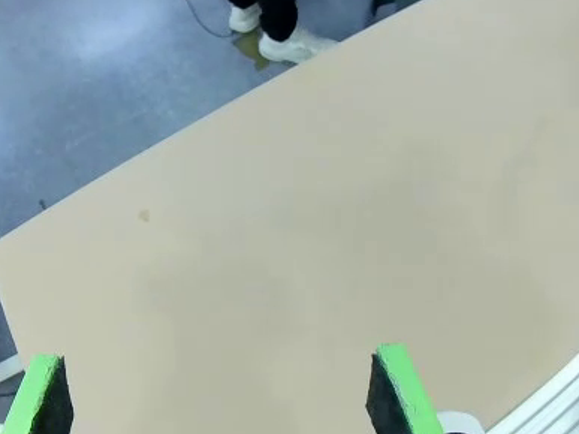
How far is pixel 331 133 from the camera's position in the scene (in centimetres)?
80.2

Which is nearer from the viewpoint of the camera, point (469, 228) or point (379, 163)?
point (469, 228)

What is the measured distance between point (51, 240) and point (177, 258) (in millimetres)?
206

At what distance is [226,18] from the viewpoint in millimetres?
2112

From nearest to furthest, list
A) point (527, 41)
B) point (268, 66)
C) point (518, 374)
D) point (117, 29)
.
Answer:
1. point (518, 374)
2. point (527, 41)
3. point (268, 66)
4. point (117, 29)

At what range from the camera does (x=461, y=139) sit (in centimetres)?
77.9

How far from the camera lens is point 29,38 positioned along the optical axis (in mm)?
2199

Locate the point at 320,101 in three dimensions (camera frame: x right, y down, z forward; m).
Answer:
(0.051, -0.178, 0.828)

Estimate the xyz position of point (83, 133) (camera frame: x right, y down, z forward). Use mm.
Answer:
(-775, -317, 1936)

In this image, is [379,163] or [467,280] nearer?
[467,280]

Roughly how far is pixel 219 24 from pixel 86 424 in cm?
179.6

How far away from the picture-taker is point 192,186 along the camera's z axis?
2.576ft

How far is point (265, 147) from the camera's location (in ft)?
2.631

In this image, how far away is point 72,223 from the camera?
77.7 cm

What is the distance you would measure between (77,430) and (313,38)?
5.326 ft

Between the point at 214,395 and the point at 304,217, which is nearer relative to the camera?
the point at 214,395

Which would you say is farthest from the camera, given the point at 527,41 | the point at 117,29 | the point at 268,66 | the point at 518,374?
the point at 117,29

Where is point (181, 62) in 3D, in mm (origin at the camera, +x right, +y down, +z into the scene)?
(-411, -606, 2035)

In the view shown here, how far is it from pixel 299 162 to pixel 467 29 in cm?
39.2

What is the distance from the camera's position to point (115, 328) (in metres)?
0.703

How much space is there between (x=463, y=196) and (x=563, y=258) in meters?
0.169

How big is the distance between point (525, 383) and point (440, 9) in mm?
629

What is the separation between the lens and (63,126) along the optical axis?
6.436ft
